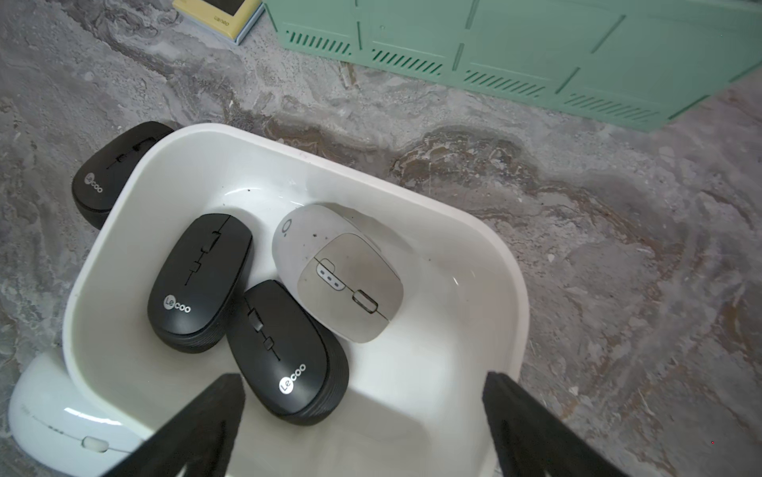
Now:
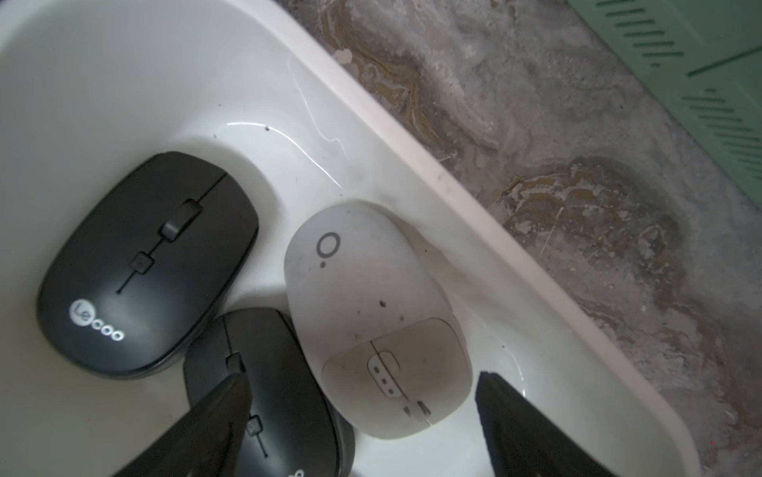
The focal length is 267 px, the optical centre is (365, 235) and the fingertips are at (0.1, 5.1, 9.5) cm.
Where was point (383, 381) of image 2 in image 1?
[328, 278]
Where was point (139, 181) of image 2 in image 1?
[189, 231]
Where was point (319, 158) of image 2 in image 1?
[277, 192]
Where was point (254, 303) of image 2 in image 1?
[260, 281]
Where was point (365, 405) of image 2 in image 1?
[327, 302]
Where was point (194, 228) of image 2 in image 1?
[218, 243]
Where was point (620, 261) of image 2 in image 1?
[485, 177]
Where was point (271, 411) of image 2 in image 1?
[277, 332]
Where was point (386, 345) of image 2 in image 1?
[322, 255]
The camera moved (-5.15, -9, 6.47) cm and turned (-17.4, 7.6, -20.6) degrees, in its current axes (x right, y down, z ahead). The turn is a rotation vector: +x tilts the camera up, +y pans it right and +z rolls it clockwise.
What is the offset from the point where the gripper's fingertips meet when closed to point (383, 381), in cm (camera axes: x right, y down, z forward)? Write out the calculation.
Same point in image 1: (328, 278)
Lens distortion: small
Corrected for the turn = (328, 278) rotated by (17.4, -7.6, 20.6) degrees = (293, 175)
Parallax in y = 175 - 381 = -206 px
Pixels from centre = 175 - 235 = -60 px
Depth = (focal length · move down - pixels from centre · move ahead) / parallax = (267 · (-9) - (-60) · 6.47) / (-206) = (-2403 - (-388.2)) / (-206) = -2014.8 / (-206) = 9.8 cm
Right of the camera ≈ 0.7 cm
Down from the camera ≈ 5.0 cm
From the fingertips = (right, down, depth) - fingertips = (0.7, 5.0, 9.8) - (0.1, 5.1, 9.5) = (0.6, -0.1, 0.3) cm
Would closing now pinch that exact spot? yes
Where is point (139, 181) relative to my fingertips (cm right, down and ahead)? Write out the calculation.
Same point in image 1: (189, 231)
Lens distortion: small
Corrected for the turn = (189, 231) rotated by (17.4, -7.6, 20.6) degrees = (144, 59)
Parallax in y = 59 - 181 = -122 px
Pixels from centre = 59 - 235 = -176 px
Depth = (focal length · move down - pixels from centre · move ahead) / parallax = (267 · (-9) - (-176) · 6.47) / (-122) = (-2403 - (-1138.72)) / (-122) = -1264.28 / (-122) = 10.4 cm
Right of the camera ≈ -8.8 cm
Down from the camera ≈ -1.9 cm
From the fingertips = (right, down, depth) - fingertips = (-8.8, -1.9, 10.4) - (0.1, 5.1, 9.5) = (-8.9, -7.0, 0.9) cm
Would closing now pinch that exact spot? no
